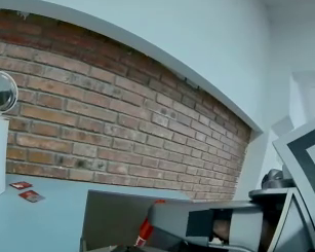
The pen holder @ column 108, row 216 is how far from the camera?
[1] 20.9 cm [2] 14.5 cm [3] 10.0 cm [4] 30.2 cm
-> [2] 14.5 cm
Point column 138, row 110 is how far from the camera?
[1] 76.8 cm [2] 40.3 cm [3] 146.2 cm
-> [1] 76.8 cm
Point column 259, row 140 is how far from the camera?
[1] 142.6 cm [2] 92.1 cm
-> [1] 142.6 cm
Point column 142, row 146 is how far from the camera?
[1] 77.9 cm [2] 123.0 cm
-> [1] 77.9 cm
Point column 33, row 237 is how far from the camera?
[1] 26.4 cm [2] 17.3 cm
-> [2] 17.3 cm
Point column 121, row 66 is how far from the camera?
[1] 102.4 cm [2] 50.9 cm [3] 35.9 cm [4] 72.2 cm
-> [4] 72.2 cm
